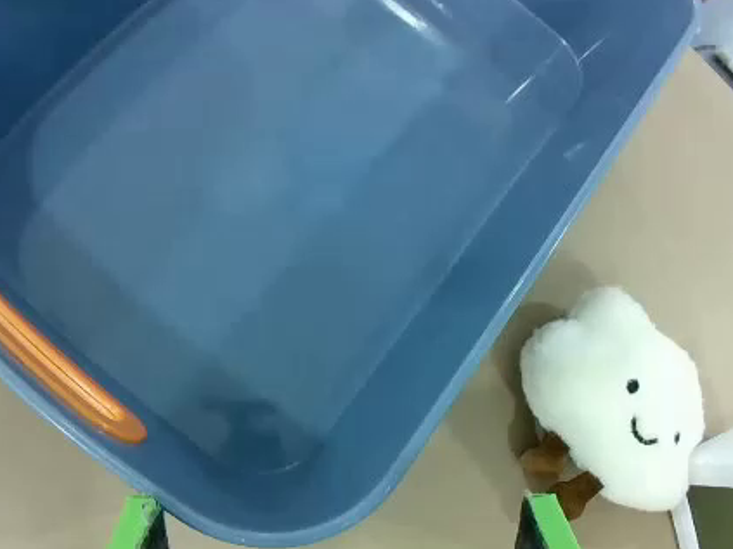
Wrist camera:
Okay, the point at (262,381) versus the point at (368,541): which one's closer to the camera? Reply in plain English.
Answer: Of the point at (262,381) and the point at (368,541), nearest the camera position is the point at (368,541).
What distance separates the point at (78,238) from the point at (262,381), in centimetres? Roughly is fine. Reply in plain English.
Answer: Measured in 3D, the distance from the point at (78,238) to the point at (262,381) is 10 cm.
What's the camera depth reading for the point at (56,321), in centimetres? Roughly is fine. Reply in plain English.
Answer: The distance from the camera to the point at (56,321) is 27 cm.
How far back from the lens is the point at (343,359), in centimetres? Roughly is fine. Reply in plain English.
Answer: The distance from the camera to the point at (343,359) is 28 cm.
